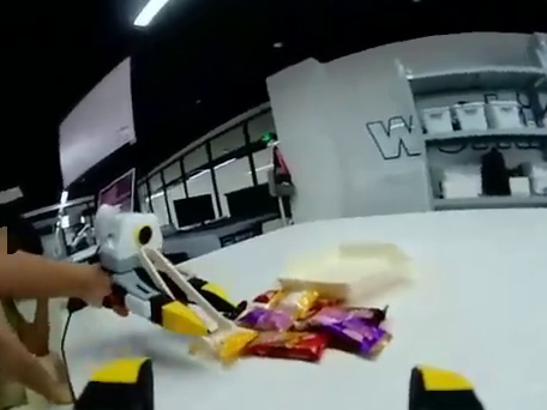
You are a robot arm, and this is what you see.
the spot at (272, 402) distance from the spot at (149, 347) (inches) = 7.6
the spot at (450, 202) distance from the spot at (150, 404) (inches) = 86.2
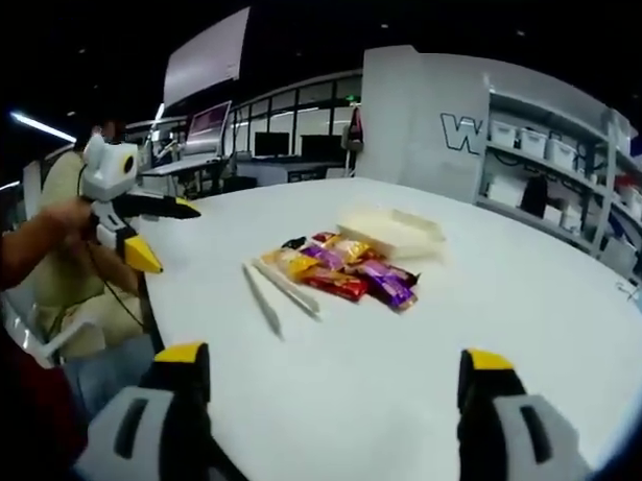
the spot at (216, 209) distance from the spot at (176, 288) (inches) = 14.4
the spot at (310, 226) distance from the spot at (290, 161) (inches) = 85.8
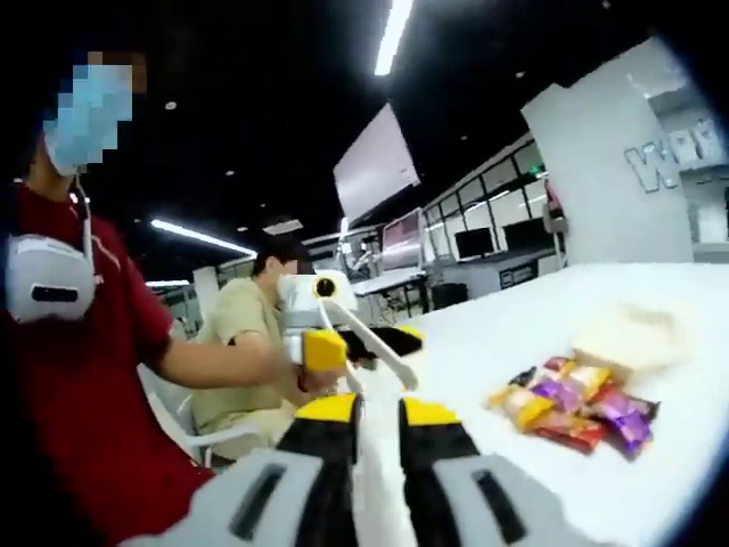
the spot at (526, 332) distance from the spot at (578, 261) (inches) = 93.7
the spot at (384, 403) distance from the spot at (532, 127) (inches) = 121.2
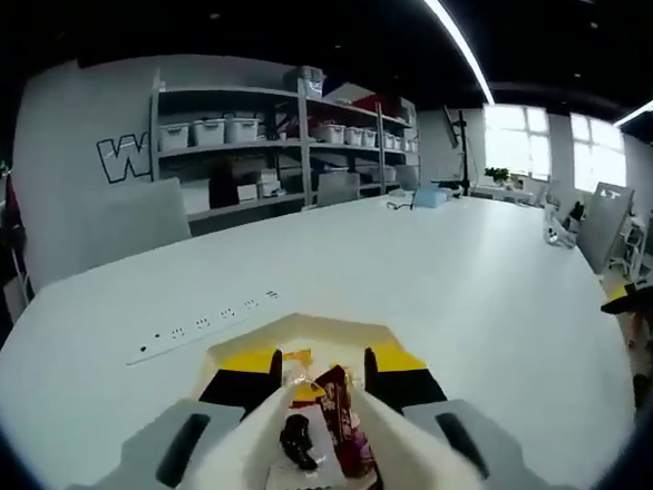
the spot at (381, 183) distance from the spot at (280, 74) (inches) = 82.1
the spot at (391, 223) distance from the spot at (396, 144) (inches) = 129.1
